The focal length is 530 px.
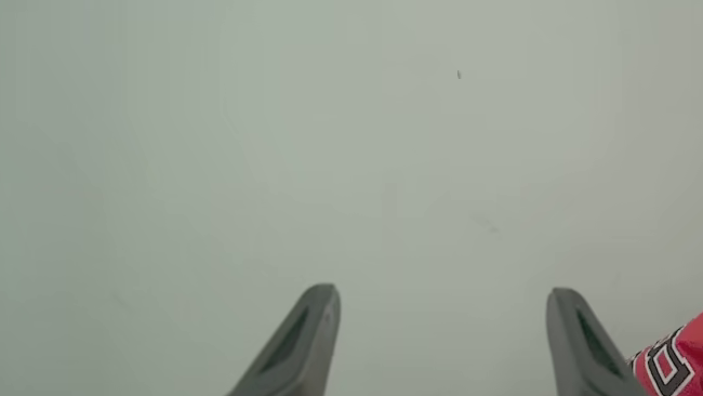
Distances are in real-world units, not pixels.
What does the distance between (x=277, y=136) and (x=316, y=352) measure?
1.697 feet

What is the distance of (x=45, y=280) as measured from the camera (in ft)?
2.177

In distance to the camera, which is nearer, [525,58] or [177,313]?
[525,58]

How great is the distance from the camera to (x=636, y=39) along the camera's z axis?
52.7cm

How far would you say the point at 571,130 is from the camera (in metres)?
0.555

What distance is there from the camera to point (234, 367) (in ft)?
2.174

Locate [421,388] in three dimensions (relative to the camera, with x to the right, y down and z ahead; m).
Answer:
(0.085, 0.241, 0.643)

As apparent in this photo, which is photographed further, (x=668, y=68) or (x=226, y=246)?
(x=226, y=246)

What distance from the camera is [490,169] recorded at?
22.63 inches

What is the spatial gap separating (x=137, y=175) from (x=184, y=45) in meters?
0.147

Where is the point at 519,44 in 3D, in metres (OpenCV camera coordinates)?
(0.172, -0.157, 0.544)

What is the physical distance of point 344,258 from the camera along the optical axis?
0.616 meters

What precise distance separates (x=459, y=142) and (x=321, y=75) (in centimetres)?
15.7

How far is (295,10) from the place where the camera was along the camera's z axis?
566 millimetres

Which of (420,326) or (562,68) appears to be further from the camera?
(420,326)

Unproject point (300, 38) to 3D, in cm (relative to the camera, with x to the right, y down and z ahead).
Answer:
(-4.8, -15.7, 57.2)

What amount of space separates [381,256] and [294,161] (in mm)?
140

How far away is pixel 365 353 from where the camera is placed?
640 mm

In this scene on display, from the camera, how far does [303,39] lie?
1.876ft

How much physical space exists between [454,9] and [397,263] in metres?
0.276

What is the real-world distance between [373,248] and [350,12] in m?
0.246
